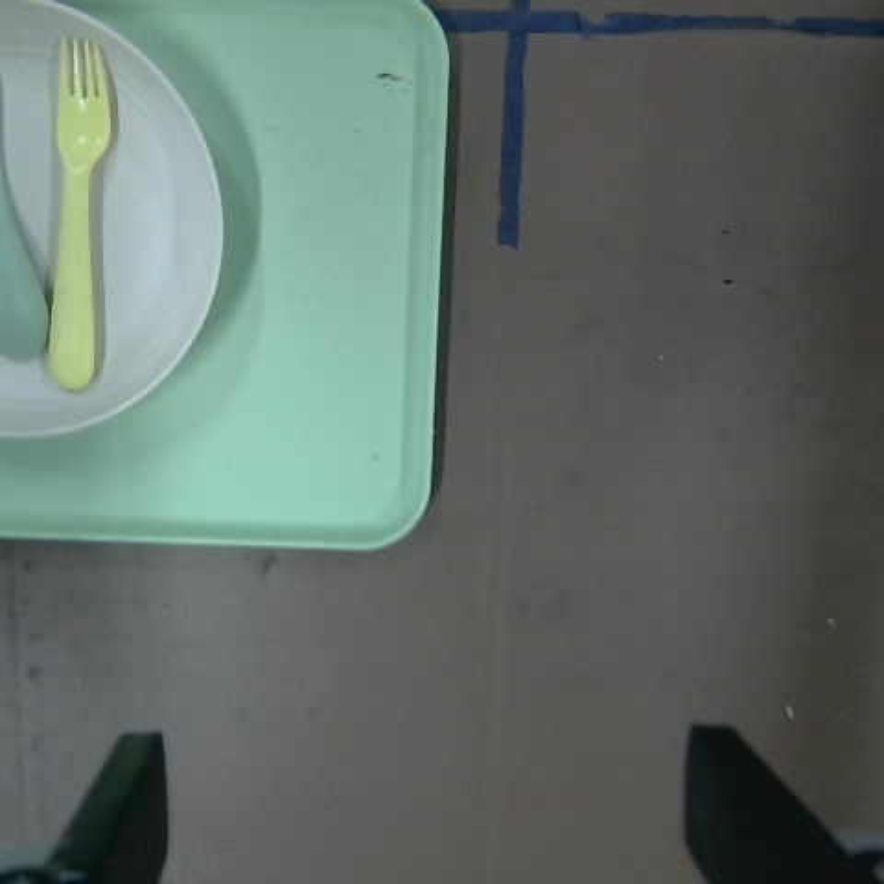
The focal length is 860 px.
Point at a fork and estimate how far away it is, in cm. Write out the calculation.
Pixel: (85, 87)
Opposite edges: (75, 389), (87, 41)
Span in the image = √((87 - 75)² + (389 - 41)²) = 348 px
Real span ≈ 15.9 cm
Depth = focal length · real span / span in the image = 860 · 15.9 / 348 = 39.3 cm
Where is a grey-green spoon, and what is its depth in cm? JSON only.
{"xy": [8, 295], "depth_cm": 40.9}
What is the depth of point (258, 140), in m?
0.403
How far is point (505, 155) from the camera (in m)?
0.404
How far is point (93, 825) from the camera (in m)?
0.116
